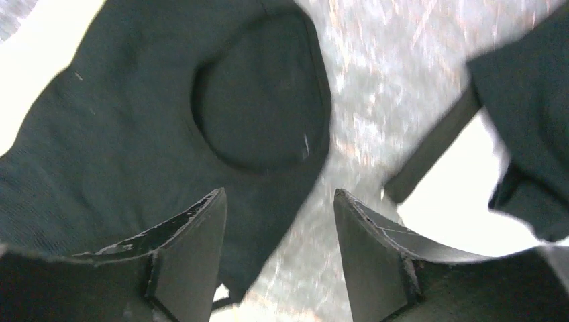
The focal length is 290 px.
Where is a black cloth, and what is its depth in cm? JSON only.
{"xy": [182, 112], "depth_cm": 20.9}
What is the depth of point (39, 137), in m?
0.21
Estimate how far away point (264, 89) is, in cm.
20.9
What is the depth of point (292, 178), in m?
0.21
